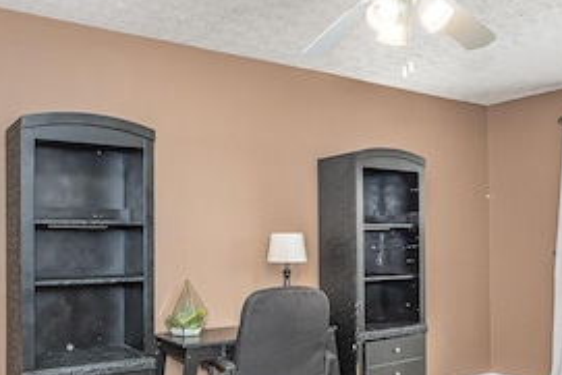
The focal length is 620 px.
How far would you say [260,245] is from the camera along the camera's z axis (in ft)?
13.3

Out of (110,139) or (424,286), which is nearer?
(110,139)

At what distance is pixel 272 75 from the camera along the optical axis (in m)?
4.20

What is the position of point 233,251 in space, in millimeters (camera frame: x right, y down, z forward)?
(-294, 420, 3954)

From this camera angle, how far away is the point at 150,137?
3.26 meters

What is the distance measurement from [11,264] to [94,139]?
0.73 meters

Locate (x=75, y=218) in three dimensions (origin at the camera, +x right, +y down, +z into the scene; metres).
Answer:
(-1.00, 0.16, 3.11)

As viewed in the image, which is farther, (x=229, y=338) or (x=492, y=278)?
(x=492, y=278)

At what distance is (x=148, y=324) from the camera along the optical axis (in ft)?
10.3

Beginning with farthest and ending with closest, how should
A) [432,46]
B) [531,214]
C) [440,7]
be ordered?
[531,214], [432,46], [440,7]

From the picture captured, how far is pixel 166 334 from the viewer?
3560 mm

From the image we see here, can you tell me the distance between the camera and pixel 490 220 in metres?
5.31

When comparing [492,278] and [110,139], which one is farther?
[492,278]

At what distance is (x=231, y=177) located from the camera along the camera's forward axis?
3.98m

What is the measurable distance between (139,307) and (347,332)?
140cm

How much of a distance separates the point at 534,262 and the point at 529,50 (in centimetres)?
190

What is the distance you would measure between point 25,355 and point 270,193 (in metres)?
1.84

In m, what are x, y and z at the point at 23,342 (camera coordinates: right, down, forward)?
(-1.16, 0.71, 2.84)

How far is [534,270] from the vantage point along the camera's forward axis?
193 inches

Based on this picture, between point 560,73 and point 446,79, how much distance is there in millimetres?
809

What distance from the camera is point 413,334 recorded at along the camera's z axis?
162 inches

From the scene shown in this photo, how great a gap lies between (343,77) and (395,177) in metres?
0.83

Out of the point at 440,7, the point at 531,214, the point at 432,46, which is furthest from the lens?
the point at 531,214
